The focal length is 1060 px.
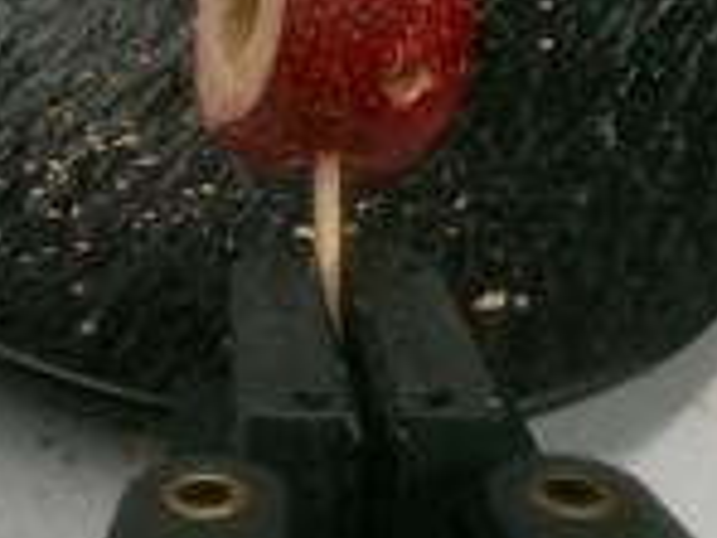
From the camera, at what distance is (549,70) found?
22.8 centimetres

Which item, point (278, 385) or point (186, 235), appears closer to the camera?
point (278, 385)

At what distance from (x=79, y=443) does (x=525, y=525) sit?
10.5cm

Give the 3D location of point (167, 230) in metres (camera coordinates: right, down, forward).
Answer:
(-0.033, -0.007, 0.175)

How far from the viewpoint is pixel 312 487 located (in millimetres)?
79

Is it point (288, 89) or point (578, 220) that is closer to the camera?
point (288, 89)

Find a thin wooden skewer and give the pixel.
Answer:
(322, 205)

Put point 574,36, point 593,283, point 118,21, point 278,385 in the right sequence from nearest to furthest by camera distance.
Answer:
point 278,385 < point 593,283 < point 118,21 < point 574,36

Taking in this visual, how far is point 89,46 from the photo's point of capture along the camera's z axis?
0.202 meters

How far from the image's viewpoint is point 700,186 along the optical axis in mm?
202

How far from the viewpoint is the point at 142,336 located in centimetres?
15.1

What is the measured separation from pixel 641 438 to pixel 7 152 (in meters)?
0.119

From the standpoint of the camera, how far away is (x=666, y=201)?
20.0 centimetres

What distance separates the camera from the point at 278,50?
92 millimetres

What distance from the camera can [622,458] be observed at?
182mm

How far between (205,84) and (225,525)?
0.166 feet

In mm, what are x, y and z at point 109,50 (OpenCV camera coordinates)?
(-50, -43, 203)
